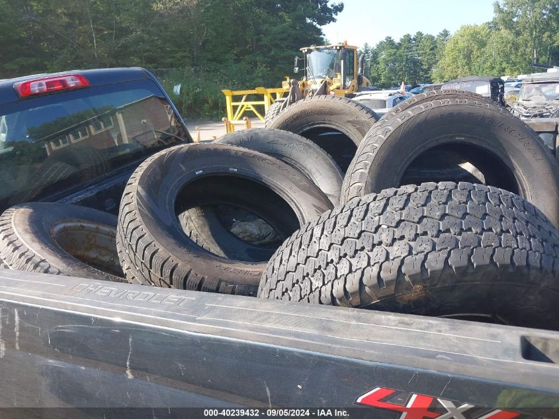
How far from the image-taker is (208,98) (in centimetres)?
2941

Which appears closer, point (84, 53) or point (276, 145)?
point (276, 145)

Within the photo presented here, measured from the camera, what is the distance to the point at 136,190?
2.56 m

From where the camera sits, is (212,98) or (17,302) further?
(212,98)

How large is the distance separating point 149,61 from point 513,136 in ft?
107

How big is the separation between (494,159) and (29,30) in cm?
3014

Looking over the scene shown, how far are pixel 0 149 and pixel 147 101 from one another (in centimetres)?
113

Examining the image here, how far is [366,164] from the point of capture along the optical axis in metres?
2.80

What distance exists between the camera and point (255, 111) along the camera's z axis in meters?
16.9

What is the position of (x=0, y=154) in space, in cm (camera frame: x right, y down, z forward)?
(-156, -31, 280)

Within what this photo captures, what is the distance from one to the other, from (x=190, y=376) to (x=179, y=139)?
9.20 feet

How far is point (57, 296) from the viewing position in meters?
1.54

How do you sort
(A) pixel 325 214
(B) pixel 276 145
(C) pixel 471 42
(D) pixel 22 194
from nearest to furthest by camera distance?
(A) pixel 325 214 < (D) pixel 22 194 < (B) pixel 276 145 < (C) pixel 471 42

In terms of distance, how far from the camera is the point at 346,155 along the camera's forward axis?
4.32 meters

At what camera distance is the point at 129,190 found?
2.58 meters

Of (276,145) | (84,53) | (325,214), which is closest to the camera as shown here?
(325,214)

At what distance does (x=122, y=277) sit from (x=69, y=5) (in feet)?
96.4

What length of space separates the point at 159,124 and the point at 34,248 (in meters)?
1.52

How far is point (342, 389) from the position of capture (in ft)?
3.69

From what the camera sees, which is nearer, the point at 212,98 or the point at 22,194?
the point at 22,194

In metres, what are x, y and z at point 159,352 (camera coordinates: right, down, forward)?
(-0.32, 0.38, 1.33)

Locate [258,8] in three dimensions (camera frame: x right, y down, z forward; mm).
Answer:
(-1657, -15744, 39094)

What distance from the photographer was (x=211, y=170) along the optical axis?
2.98 m
